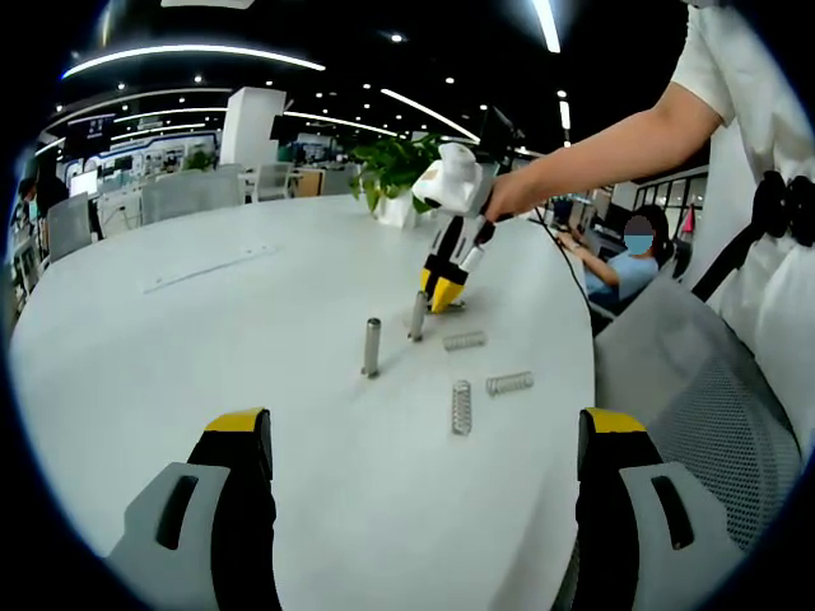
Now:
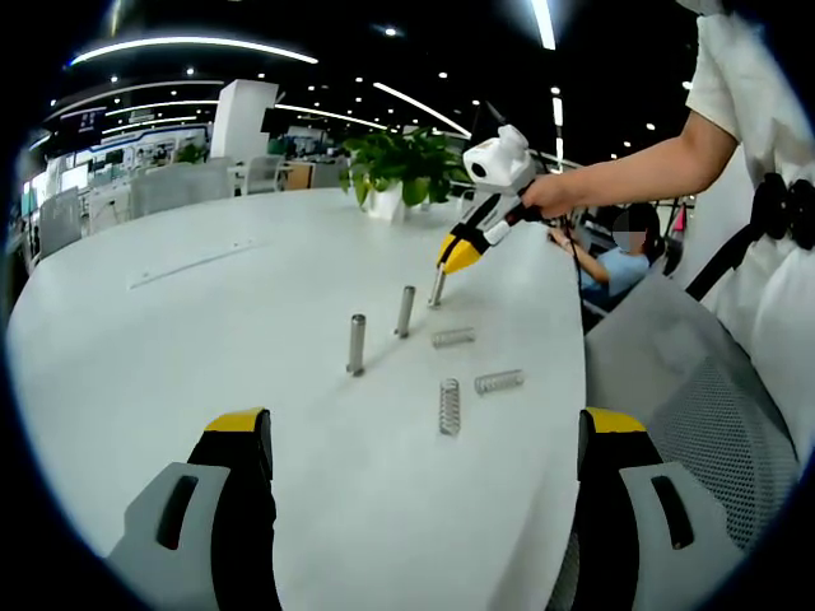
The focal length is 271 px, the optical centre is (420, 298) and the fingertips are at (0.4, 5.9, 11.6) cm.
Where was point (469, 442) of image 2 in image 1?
[479, 442]
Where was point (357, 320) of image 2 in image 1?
[372, 323]
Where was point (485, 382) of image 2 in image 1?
[496, 384]
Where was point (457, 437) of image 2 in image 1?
[468, 437]
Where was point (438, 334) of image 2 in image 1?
[450, 337]
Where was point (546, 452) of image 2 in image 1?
[551, 453]
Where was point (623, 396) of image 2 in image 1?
[631, 397]
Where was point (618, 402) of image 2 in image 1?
[626, 403]
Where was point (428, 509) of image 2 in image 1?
[438, 507]
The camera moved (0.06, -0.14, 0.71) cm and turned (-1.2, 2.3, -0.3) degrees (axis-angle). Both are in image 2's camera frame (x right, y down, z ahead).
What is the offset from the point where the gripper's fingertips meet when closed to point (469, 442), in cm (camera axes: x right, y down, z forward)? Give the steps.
Same point in image 1: (479, 442)
Lens distortion: too large to triangulate
Depth ≈ 18.8 cm
Right of the camera ≈ 3.8 cm
Down from the camera ≈ 11.3 cm
Offset = (right, down, depth) − fingertips = (3.8, 11.3, 18.8) − (0.4, 5.9, 11.6) = (3.4, 5.4, 7.2) cm
Between the fingers? no
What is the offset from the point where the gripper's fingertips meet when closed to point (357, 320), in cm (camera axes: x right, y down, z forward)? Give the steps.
Same point in image 1: (372, 323)
Lens distortion: small
Without the rotation = (372, 323) rotated by (1.2, -2.3, 0.3) degrees = (361, 317)
Parallax in x = 361 − 357 = 4 px, too small to triangulate
Depth ≈ 20.4 cm
Right of the camera ≈ -4.9 cm
Down from the camera ≈ 1.7 cm
Offset = (right, down, depth) − fingertips = (-4.9, 1.7, 20.4) − (0.4, 5.9, 11.6) = (-5.3, -4.2, 8.8) cm
Between the fingers? no
